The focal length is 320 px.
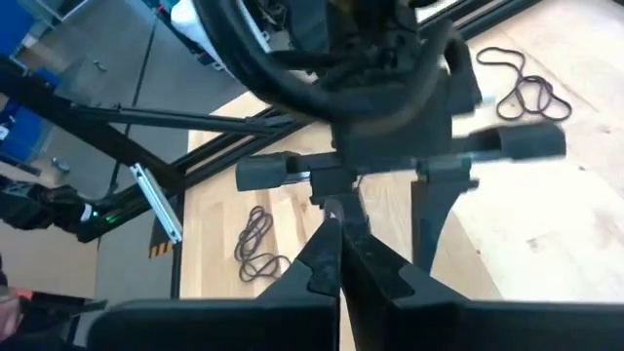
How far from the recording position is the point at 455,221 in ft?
1.181

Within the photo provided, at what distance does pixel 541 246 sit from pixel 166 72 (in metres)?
3.344

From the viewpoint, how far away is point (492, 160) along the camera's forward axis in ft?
0.595

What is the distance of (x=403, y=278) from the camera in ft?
0.216

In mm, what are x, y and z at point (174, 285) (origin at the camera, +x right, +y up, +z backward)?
(-225, -175, -509)

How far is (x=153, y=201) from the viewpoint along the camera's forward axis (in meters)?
0.549

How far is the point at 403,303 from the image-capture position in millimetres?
56

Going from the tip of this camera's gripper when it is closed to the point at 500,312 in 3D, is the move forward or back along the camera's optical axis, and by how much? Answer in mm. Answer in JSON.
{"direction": "back", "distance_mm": 74}

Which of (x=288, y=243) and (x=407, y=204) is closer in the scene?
(x=407, y=204)

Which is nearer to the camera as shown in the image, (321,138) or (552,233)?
(552,233)

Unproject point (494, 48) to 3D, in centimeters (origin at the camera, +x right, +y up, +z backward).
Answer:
(26.3, 18.7, -45.3)

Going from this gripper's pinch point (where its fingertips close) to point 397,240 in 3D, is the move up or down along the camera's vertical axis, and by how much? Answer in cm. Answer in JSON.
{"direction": "down", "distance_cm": 5.7}

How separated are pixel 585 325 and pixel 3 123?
13.187ft

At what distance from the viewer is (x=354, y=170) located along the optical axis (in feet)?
0.622

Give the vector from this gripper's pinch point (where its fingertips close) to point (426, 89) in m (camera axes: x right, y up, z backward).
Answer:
(0.034, 0.053, -0.014)

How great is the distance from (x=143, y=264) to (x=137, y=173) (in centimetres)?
153.7

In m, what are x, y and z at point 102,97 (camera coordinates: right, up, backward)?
(-2.275, 0.871, -3.391)

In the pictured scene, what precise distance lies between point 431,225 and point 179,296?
444 millimetres

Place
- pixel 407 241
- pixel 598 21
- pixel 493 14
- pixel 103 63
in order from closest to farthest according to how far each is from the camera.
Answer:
pixel 407 241, pixel 598 21, pixel 493 14, pixel 103 63

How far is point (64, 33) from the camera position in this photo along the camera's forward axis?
409.8 cm

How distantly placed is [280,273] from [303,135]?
9.29 inches

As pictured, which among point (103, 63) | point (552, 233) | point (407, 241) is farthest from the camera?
point (103, 63)

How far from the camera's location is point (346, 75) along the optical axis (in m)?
0.172

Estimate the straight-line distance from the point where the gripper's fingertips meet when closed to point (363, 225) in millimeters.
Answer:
84

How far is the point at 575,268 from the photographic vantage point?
29.0 cm

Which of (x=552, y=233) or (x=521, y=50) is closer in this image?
(x=552, y=233)

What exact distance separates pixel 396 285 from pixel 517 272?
0.316 meters
